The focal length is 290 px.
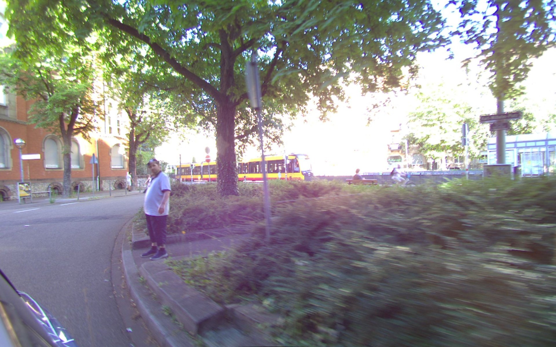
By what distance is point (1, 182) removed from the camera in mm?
18401

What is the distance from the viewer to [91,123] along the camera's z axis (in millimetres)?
21533

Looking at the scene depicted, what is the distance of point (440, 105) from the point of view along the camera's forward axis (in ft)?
117

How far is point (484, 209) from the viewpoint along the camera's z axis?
275 centimetres

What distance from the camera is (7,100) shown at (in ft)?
63.0

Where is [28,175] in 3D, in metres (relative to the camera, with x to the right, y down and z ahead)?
(-17.50, 0.22, 20.65)

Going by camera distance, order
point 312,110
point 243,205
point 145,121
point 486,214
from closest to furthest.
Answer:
point 486,214 → point 243,205 → point 312,110 → point 145,121

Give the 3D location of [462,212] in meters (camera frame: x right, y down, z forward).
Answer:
(1.72, 0.36, 2.64)

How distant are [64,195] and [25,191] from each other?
3.05 m

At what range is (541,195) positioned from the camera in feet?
9.69

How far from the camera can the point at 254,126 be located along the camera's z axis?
19629 mm

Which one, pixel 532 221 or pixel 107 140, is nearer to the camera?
pixel 532 221

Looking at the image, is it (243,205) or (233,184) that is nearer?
(243,205)

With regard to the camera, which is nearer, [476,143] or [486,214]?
[486,214]

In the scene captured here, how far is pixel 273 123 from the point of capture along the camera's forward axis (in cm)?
1718

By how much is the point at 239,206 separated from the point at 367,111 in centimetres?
518

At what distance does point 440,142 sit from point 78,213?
36927 mm

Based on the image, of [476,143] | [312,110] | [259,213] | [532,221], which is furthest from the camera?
[476,143]

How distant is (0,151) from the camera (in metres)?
18.8

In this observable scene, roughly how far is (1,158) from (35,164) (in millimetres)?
2514

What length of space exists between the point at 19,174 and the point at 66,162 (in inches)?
167

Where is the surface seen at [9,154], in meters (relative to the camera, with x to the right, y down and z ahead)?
(-17.48, -1.19, 19.15)

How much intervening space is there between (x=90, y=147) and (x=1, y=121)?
778 cm
